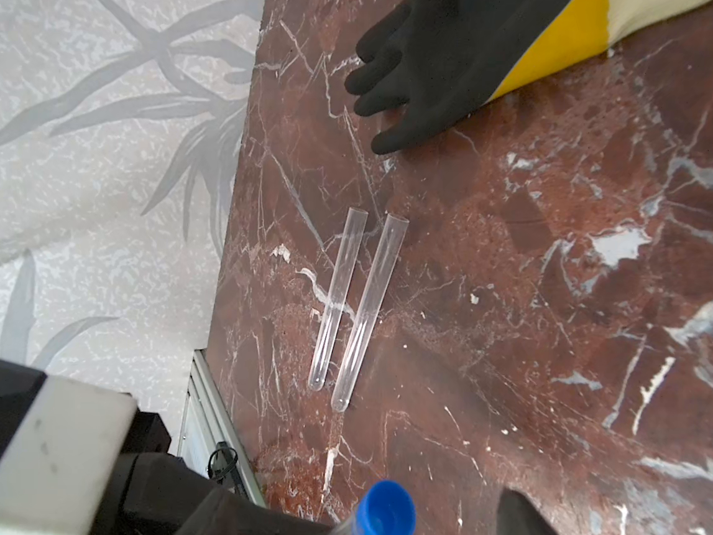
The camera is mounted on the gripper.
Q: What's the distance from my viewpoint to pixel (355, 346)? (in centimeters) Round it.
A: 32
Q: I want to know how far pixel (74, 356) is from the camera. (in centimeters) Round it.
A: 65
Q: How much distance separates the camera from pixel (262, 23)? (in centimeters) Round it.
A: 57
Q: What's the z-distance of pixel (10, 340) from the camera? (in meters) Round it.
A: 0.60
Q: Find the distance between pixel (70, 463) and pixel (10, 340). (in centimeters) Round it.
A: 67
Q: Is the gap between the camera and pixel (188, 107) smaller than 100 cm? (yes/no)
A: yes
